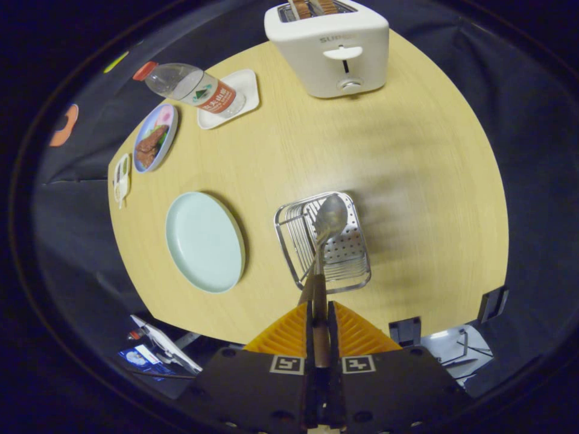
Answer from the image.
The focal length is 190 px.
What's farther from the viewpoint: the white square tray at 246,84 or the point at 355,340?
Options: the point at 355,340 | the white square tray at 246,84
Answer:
the white square tray at 246,84
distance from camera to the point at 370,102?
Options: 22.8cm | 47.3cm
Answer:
22.8cm
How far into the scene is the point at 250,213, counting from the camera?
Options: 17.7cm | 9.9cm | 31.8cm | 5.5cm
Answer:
31.8cm
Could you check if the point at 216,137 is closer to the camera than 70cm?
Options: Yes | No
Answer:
Yes
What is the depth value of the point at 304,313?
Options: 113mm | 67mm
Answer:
113mm
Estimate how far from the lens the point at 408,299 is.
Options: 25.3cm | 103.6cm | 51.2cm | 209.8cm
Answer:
25.3cm
